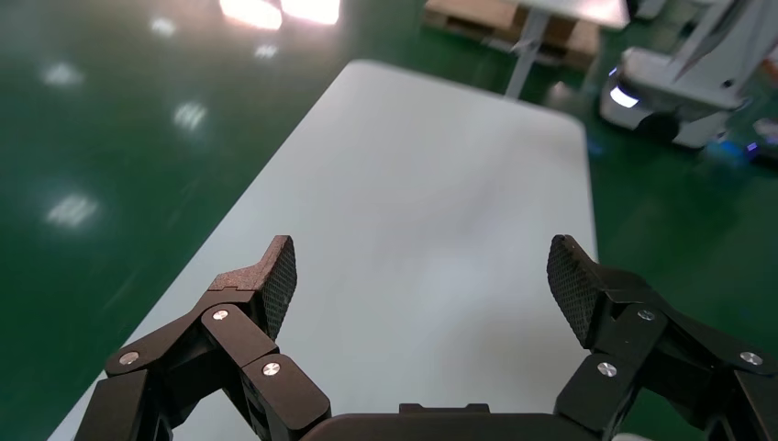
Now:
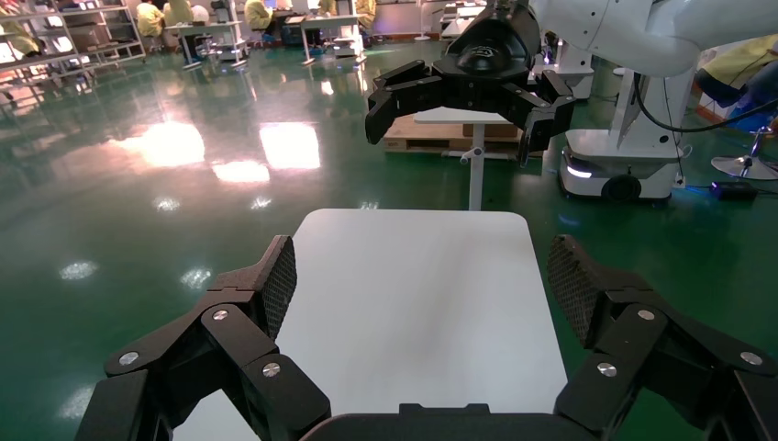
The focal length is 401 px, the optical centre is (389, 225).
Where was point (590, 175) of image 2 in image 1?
[633, 105]
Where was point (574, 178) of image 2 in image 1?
[614, 104]
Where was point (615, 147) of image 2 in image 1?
[671, 80]
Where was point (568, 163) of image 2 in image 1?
[614, 85]
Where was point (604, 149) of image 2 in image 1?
[658, 79]
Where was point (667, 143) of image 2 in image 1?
[728, 89]
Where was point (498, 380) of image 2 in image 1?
[529, 281]
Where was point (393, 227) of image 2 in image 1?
[441, 101]
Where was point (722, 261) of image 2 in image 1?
[728, 223]
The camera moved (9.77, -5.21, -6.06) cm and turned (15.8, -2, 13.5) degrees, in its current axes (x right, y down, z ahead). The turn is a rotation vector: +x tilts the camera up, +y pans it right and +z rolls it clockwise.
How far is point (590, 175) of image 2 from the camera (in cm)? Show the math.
Match in image 1: (633, 105)
Lens distortion: small
Without the rotation = (633, 105) rotated by (-15.8, 2, -13.5) degrees = (616, 165)
Parallax in x = 616 - 590 = 26 px
Pixels from centre = 616 - 389 = 227 px
Depth = (focal length * move right - pixels from centre * move ahead) / parallax = (401 * 9.77 - 227 * (-6.06)) / 26 = (3917.77 - (-1375.62)) / 26 = 5293.39 / 26 = 203.6 cm
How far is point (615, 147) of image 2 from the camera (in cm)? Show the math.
Match in image 1: (671, 80)
Lens distortion: small
Without the rotation = (671, 80) rotated by (-15.8, 2, -13.5) degrees = (642, 135)
Parallax in x = 642 - 615 = 27 px
Pixels from centre = 642 - 389 = 253 px
Depth = (focal length * move right - pixels from centre * move ahead) / parallax = (401 * 9.77 - 253 * (-6.06)) / 27 = (3917.77 - (-1533.18)) / 27 = 5450.95 / 27 = 201.9 cm
